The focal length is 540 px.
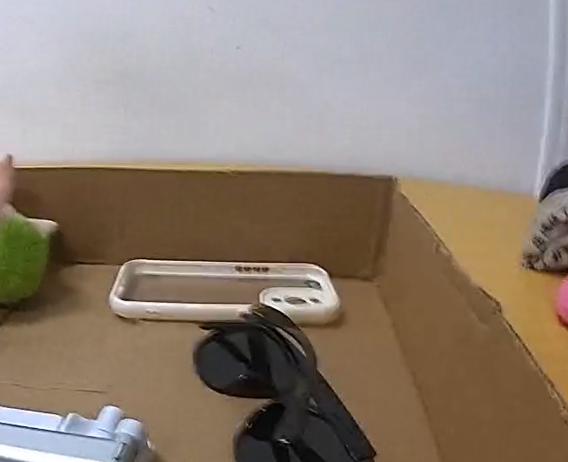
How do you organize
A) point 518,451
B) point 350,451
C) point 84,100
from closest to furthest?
1. point 518,451
2. point 350,451
3. point 84,100

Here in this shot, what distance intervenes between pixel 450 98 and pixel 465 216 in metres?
0.262

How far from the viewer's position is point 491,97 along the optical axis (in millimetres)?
871

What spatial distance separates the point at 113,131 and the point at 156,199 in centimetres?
50.7

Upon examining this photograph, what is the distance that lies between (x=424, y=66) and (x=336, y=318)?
632 mm

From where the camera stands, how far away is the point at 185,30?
2.628ft

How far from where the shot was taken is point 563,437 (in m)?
0.142

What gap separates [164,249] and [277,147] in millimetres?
503

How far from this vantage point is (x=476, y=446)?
0.653 ft

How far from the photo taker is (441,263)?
271mm

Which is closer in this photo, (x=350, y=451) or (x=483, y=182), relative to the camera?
(x=350, y=451)

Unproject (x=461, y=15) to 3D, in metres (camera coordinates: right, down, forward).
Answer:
(0.310, -0.369, 0.824)

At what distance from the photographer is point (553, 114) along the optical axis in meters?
0.876

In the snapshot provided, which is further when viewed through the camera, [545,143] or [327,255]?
[545,143]

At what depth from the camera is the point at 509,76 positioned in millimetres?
861

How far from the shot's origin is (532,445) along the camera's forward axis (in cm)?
15.8

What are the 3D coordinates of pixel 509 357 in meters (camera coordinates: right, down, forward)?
(0.087, 0.042, 0.187)

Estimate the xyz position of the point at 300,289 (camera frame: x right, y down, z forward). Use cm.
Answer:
(1.2, 4.0, 37.4)

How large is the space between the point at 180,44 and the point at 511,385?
756 millimetres

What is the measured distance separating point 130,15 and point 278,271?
1.928 ft

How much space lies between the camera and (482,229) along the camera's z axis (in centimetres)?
65.1

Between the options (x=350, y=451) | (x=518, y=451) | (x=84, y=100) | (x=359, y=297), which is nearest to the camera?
(x=518, y=451)

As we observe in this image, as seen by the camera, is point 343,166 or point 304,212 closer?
point 304,212
